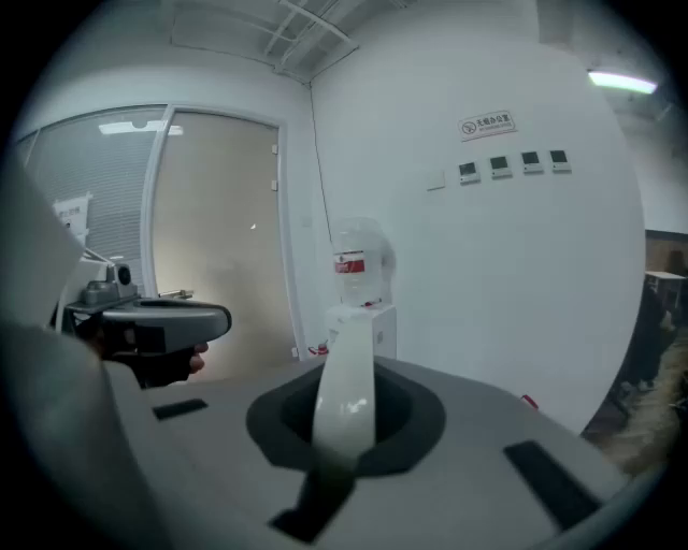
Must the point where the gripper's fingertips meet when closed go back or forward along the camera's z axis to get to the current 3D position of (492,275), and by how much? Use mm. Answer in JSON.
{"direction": "forward", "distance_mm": 412}

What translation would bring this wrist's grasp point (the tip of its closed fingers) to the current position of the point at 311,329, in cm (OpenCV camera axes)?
(-30.4, 42.6, 119.5)

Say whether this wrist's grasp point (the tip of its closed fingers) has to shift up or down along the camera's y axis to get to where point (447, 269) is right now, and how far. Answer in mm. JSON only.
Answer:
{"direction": "up", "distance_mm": 68}

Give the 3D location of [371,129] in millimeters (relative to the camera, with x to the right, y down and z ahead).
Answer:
(140, -867, 786)

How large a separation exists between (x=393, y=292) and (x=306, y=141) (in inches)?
57.64

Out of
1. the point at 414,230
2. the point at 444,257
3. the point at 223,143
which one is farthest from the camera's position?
the point at 223,143

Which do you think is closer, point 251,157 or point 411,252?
point 411,252

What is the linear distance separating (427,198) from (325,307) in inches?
42.75

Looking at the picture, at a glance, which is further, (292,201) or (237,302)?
(292,201)

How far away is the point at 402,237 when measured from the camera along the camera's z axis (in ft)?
2.60

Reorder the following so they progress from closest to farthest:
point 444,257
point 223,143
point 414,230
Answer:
point 444,257
point 414,230
point 223,143

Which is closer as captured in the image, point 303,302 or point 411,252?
point 411,252

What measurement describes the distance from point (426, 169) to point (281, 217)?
40.45 inches

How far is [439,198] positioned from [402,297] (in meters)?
0.52

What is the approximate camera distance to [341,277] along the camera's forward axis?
2.594 feet

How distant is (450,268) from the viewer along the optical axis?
2.110 feet

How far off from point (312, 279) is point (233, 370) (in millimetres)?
976

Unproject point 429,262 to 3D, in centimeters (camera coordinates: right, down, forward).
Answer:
(38.2, -4.6, 71.3)

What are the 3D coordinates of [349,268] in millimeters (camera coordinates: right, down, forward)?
(8, -21, 753)

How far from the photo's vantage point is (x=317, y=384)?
7.1 cm

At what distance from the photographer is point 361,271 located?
750 mm

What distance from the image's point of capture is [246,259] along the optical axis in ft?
3.53

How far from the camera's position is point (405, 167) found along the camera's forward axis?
704 millimetres

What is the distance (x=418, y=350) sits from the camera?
31.69 inches

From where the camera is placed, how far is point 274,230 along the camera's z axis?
1179 millimetres

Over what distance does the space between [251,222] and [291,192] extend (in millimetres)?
399

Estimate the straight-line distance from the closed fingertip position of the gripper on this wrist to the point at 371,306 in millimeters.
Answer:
707
